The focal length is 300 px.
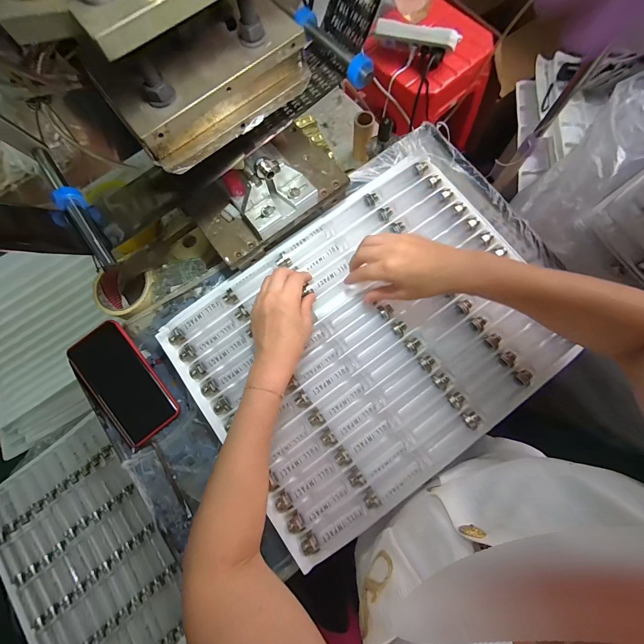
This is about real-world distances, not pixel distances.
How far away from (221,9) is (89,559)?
2.904 ft

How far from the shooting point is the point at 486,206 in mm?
438

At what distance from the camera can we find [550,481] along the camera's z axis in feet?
0.810

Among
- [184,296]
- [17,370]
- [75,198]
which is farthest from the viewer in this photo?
[17,370]

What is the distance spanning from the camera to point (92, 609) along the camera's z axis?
21.83 inches

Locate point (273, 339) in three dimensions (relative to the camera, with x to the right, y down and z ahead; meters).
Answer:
(-0.052, 0.019, 0.315)

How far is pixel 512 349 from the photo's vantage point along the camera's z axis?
366mm

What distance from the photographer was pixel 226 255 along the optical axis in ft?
1.246

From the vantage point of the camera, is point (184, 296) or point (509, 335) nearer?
point (509, 335)

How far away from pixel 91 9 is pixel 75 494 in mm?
782

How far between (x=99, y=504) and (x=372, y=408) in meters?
0.629

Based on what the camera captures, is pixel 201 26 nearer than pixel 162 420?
Yes

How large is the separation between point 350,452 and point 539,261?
0.366 meters

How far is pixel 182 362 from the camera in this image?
380 mm

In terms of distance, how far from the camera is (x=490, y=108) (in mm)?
920

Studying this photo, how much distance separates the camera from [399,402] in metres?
0.359

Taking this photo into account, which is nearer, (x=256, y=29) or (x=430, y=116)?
(x=256, y=29)

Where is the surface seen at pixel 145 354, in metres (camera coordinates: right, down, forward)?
(-0.246, 0.046, 0.413)

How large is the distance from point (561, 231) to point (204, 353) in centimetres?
55.8

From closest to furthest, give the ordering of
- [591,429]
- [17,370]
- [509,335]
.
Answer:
[509,335] < [591,429] < [17,370]

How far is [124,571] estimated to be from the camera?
569 millimetres

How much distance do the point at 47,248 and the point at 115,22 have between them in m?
0.192

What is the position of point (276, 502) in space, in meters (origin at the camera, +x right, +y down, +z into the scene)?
(-0.052, 0.208, 0.340)
